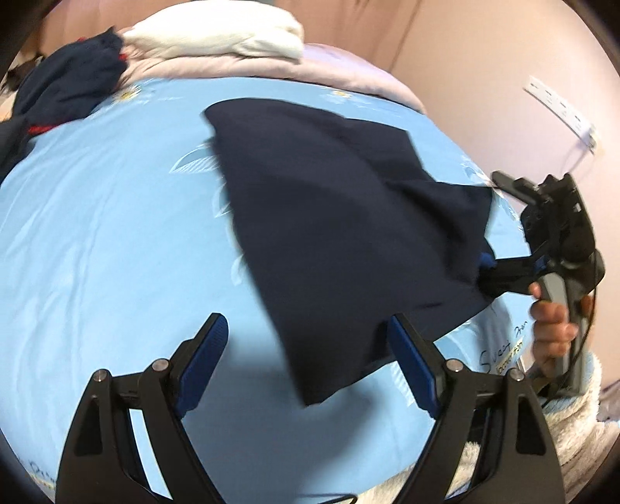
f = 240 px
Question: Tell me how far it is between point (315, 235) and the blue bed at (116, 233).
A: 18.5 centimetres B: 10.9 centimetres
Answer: A

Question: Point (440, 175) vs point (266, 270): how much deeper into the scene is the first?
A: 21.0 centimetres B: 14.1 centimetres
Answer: A

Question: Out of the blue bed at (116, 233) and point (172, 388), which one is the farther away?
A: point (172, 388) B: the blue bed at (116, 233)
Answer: B

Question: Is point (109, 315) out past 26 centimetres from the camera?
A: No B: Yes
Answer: A

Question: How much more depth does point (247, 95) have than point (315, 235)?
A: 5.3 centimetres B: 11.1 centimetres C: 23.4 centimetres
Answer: C

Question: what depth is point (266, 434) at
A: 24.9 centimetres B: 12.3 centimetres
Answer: B

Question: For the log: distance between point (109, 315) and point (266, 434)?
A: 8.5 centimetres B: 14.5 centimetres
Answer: B

